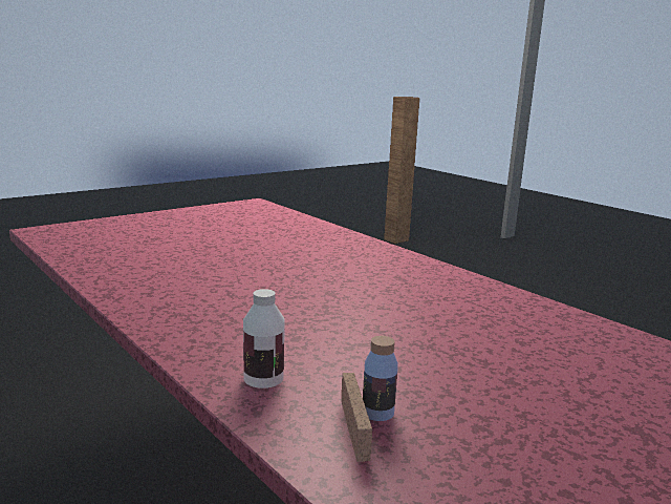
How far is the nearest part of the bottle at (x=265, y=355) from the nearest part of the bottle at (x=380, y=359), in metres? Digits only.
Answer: 0.128
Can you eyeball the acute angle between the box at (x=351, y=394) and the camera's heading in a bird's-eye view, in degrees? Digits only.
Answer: 8
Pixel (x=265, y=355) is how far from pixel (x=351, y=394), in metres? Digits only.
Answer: 0.143
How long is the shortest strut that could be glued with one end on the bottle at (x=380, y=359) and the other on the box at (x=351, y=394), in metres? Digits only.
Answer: 0.008
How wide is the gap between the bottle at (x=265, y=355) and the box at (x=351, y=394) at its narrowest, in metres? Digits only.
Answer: 0.095
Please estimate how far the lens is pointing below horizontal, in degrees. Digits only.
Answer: 17
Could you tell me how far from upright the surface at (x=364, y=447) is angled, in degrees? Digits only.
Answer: 0
